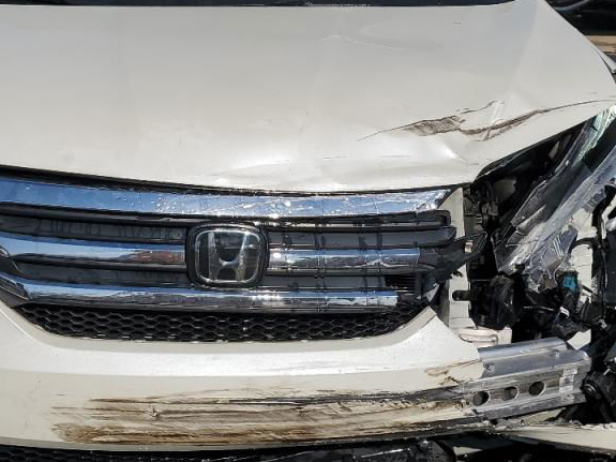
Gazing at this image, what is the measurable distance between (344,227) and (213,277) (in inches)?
11.1

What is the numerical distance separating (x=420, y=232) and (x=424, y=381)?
0.30 m

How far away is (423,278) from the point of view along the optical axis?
7.25 ft

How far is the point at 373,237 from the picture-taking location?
2171mm

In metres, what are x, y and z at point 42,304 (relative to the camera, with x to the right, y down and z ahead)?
(-0.53, 0.15, 2.11)

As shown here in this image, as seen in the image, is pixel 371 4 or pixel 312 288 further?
pixel 371 4

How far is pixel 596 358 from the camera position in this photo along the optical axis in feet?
7.66

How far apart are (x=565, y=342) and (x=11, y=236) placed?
116 cm

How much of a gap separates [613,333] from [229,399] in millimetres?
868

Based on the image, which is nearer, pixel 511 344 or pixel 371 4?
pixel 511 344

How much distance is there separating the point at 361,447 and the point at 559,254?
1.98 feet

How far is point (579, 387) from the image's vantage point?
7.44ft

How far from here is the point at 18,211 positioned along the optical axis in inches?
83.1

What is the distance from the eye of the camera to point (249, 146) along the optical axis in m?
2.13

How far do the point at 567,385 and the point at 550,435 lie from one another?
0.37ft

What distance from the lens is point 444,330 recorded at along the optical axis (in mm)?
2179

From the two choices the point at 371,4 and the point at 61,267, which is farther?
the point at 371,4

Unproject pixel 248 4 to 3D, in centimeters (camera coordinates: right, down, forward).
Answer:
(-17, -64, 297)

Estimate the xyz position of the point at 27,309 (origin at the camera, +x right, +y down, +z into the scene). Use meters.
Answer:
(-0.57, 0.16, 2.13)

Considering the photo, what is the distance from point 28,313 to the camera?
2134mm

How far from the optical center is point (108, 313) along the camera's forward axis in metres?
2.13
